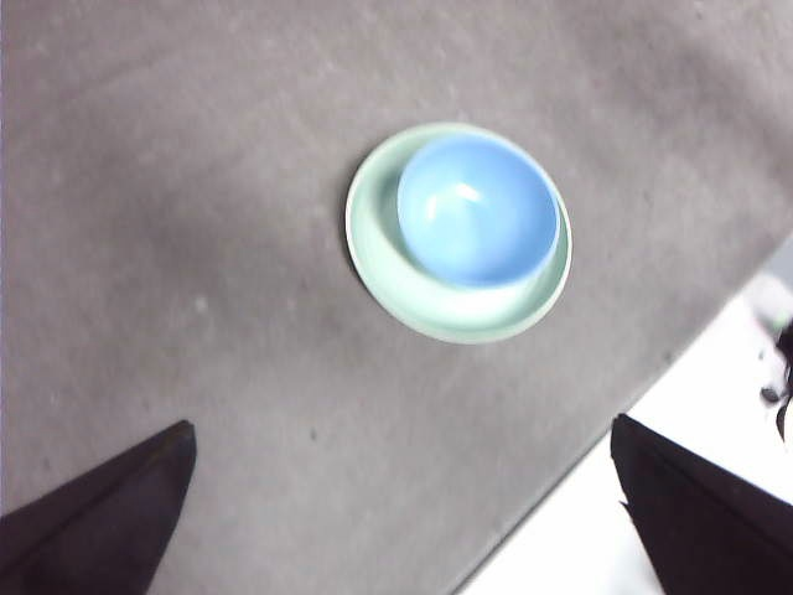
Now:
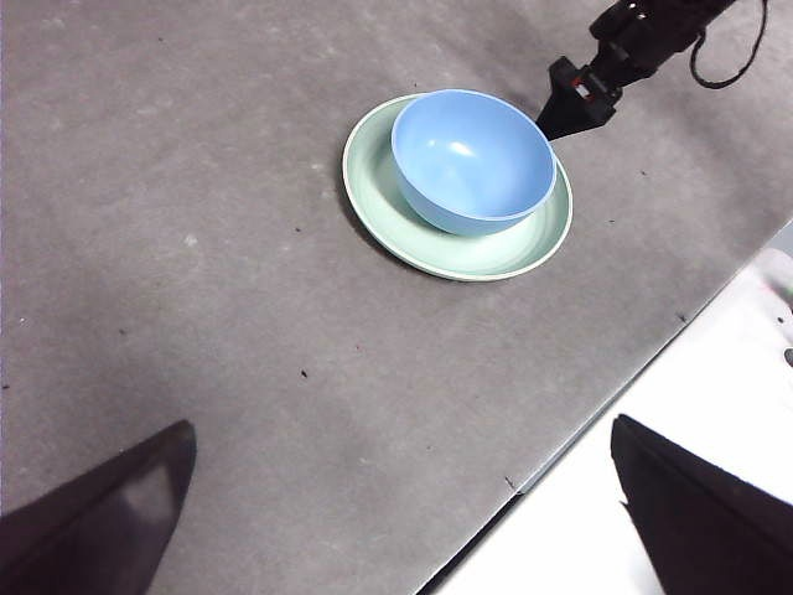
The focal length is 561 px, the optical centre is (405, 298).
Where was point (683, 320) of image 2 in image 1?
[668, 360]
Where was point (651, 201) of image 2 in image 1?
[650, 228]
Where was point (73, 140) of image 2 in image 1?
[78, 197]
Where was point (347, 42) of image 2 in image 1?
[347, 54]
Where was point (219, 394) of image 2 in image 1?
[238, 460]
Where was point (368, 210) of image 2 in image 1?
[371, 262]
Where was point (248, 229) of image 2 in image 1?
[255, 287]
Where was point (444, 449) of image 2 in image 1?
[439, 501]
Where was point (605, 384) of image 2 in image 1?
[588, 430]
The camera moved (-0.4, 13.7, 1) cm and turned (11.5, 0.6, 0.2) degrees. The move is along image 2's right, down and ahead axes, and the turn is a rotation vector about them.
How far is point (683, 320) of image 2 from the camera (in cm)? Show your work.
In image 1: (668, 360)
Lens distortion: small
Without the rotation = (668, 360) rotated by (-11.5, -0.6, -0.2) degrees = (673, 477)
Parallax in y = 477 - 320 = 157 px
Pixels from centre = 477 - 298 = 179 px
Depth = (focal length * move down - pixels from centre * move ahead) / parallax = (561 * 13.7 - 179 * 1) / 157 = (7685.7 - 179) / 157 = 7506.7 / 157 = 47.8 cm
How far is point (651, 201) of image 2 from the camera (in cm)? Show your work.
In image 1: (650, 228)
Lens distortion: small
Without the rotation = (650, 228) rotated by (-11.5, -0.6, -0.2) degrees = (642, 340)
Parallax in y = 340 - 201 = 139 px
Pixels from centre = 340 - 298 = 42 px
Depth = (focal length * move down - pixels from centre * move ahead) / parallax = (561 * 13.7 - 42 * 1) / 139 = (7685.7 - 42) / 139 = 7643.7 / 139 = 55.0 cm
